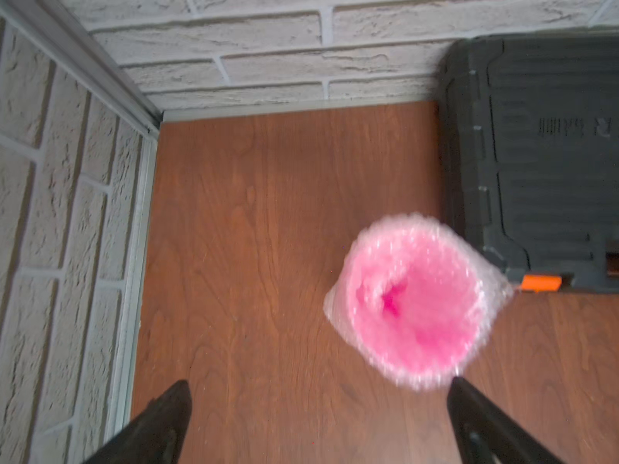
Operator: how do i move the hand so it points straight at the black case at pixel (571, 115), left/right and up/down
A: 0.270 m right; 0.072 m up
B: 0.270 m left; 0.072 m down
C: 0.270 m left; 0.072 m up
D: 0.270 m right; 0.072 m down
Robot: A: 0.270 m right; 0.072 m up
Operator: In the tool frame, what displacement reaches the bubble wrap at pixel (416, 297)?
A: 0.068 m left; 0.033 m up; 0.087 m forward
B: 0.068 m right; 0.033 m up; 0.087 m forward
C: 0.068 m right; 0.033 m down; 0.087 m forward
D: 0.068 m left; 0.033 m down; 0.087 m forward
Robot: C: 0.068 m right; 0.033 m down; 0.087 m forward
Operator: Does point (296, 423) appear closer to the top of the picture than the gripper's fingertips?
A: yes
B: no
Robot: B: no
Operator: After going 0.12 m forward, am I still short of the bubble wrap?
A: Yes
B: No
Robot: B: No
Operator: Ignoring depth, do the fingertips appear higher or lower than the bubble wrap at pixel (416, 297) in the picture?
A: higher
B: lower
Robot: B: lower
